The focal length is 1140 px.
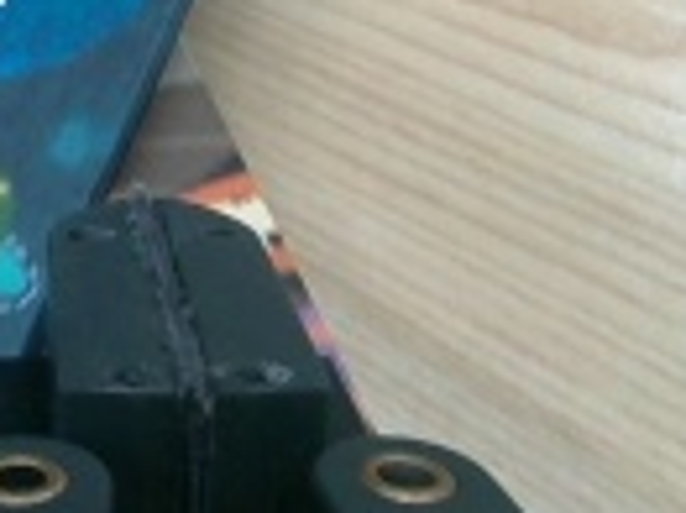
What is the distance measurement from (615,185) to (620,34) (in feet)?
0.095

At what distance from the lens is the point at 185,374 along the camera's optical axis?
0.255ft

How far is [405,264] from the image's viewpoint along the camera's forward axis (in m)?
0.161

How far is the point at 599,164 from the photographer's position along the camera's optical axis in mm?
174

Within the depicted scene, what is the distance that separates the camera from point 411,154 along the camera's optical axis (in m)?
0.171

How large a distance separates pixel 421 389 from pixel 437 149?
0.039 m

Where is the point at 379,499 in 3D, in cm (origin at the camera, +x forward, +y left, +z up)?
(7.1, -0.2, -1.5)

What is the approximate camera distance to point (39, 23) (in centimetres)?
14.2

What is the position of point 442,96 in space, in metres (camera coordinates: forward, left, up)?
(0.177, -0.014, 0.024)

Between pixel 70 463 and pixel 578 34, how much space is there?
0.136 metres

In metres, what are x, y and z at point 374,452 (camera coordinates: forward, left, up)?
(0.077, -0.002, -0.013)

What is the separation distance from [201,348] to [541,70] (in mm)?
113

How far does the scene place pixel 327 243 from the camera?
0.528ft

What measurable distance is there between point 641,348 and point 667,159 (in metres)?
0.031

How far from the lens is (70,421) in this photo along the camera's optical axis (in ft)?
0.243

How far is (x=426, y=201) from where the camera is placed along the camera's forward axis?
6.56 inches

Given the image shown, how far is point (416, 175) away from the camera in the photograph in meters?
0.169

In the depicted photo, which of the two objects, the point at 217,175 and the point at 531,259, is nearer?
the point at 217,175
